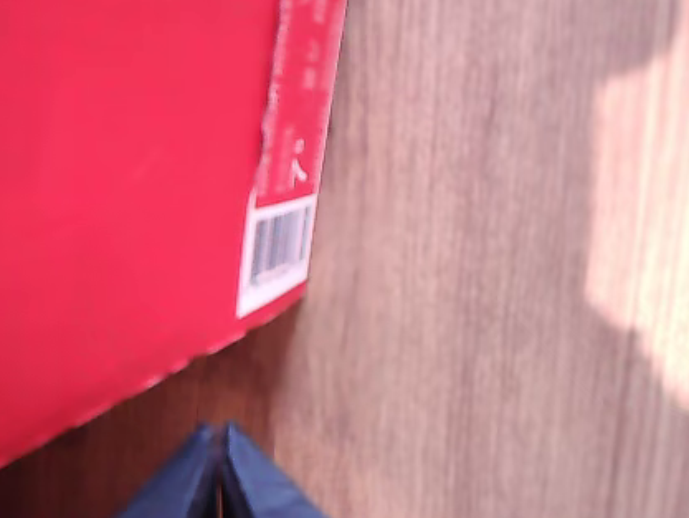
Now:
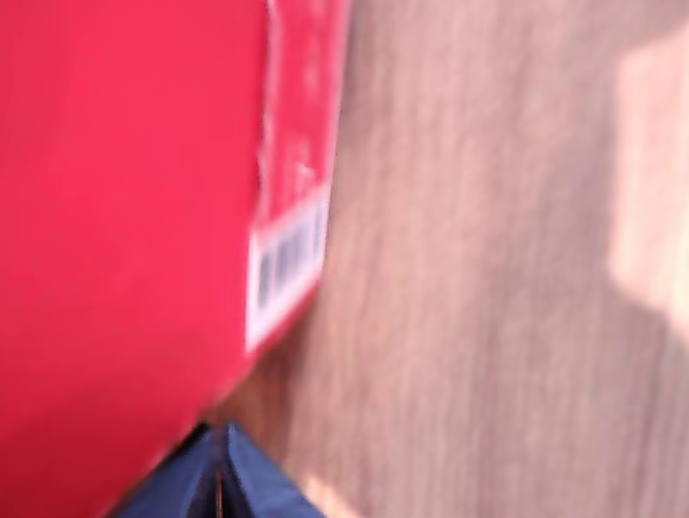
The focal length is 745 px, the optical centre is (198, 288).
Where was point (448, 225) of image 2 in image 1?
[422, 262]
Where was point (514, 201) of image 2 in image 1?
[485, 239]
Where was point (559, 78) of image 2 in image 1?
[526, 122]
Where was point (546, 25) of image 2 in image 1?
[513, 71]
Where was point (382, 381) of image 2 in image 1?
[360, 413]
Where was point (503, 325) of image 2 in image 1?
[476, 359]
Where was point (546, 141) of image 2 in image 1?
[515, 182]
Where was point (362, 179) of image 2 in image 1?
[339, 216]
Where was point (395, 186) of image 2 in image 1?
[371, 223]
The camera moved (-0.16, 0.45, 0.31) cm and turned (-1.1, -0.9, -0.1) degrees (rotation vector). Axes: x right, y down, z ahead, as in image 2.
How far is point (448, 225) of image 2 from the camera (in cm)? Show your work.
Match in image 1: (422, 262)
Lens distortion: small
With the camera's turn undone = (422, 262) rotated by (1.1, 0.9, 0.1) degrees = (435, 248)
Disparity in y = 248 - 225 = 23 px
Pixels from centre = 248 - 288 = -40 px
Depth = (focal length * move down - pixels from centre * move ahead) / disparity = (745 * 0.45 - (-40) * 0.31) / 23 = (335.25 - (-12.4)) / 23 = 347.65 / 23 = 15.1 cm
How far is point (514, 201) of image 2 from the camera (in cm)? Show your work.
Match in image 1: (485, 239)
Lens distortion: small
With the camera's turn undone = (485, 239) rotated by (1.1, 0.9, 0.1) degrees = (499, 225)
Disparity in y = 225 - 201 = 24 px
Pixels from centre = 225 - 288 = -63 px
Depth = (focal length * move down - pixels from centre * move ahead) / disparity = (745 * 0.45 - (-63) * 0.31) / 24 = (335.25 - (-19.53)) / 24 = 354.78 / 24 = 14.8 cm
